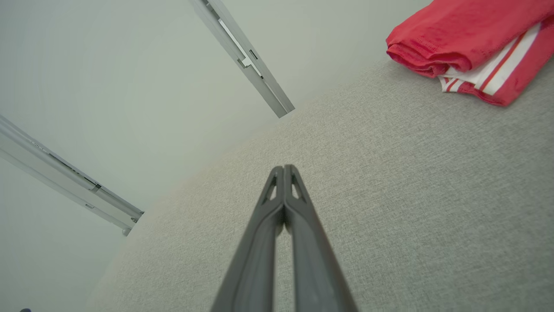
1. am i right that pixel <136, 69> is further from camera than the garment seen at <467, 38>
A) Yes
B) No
A
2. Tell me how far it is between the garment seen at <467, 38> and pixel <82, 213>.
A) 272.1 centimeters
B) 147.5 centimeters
B
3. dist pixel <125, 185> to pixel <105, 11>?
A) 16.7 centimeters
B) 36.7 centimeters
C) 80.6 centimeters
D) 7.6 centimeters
C
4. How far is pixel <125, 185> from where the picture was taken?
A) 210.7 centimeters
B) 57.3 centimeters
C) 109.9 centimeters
C
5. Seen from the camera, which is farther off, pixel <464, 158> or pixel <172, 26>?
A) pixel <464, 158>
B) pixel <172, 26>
B
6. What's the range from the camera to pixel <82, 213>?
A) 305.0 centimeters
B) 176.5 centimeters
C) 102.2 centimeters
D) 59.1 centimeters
C
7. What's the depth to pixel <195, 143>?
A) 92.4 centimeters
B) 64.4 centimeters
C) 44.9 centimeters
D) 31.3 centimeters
A
